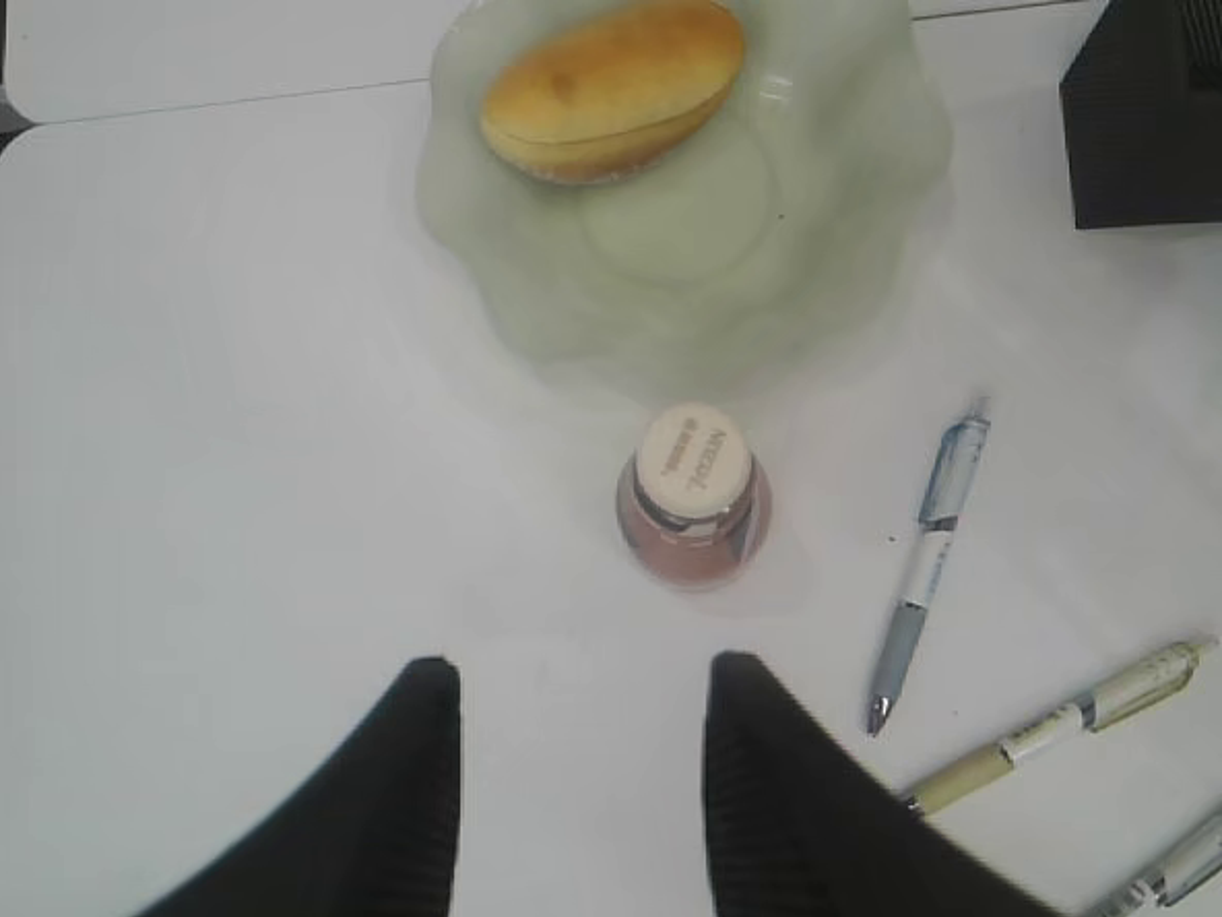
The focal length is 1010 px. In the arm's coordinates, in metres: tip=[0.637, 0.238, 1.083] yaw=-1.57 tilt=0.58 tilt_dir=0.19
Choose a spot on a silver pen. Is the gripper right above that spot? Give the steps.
Silver pen: pixel (962, 443)
Going straight down, the gripper lands at: (658, 688)
Error right in the picture: about 0.127 m
Error up in the picture: about 0.102 m
Picture right, in the arm's axes = (cos(yaw), sin(yaw)) = (cos(-1.57), sin(-1.57)) = (0.001, -1.000)
Picture up, in the arm's axes = (-sin(yaw), cos(yaw)) = (1.000, 0.001)
Move = error right * picture right + error up * picture up = 0.127 * (0.001, -1.000) + 0.102 * (1.000, 0.001) = (0.102, -0.127) m
New position = tip + move = (0.637, 0.238) + (0.102, -0.127) = (0.739, 0.111) m
Distance to move = sqrt(0.102^2 + (-0.127)^2) = 0.163 m
Lined up (within 0.02 m)? 0.163 >= 0.02, so no
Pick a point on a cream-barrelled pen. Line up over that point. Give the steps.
Cream-barrelled pen: pixel (1165, 672)
Going straight down, the gripper lands at: (658, 688)
Error right in the picture: about 0.197 m
Error up in the picture: about 0.010 m
Picture right, in the arm's axes = (cos(yaw), sin(yaw)) = (cos(-1.57), sin(-1.57)) = (0.001, -1.000)
Picture up, in the arm's axes = (-sin(yaw), cos(yaw)) = (1.000, 0.001)
Move = error right * picture right + error up * picture up = 0.197 * (0.001, -1.000) + 0.010 * (1.000, 0.001) = (0.010, -0.197) m
New position = tip + move = (0.637, 0.238) + (0.010, -0.197) = (0.647, 0.041) m
Distance to move = sqrt(0.010^2 + (-0.197)^2) = 0.197 m
Lined up before the move (within 0.02 m)? 0.197 >= 0.02, so no
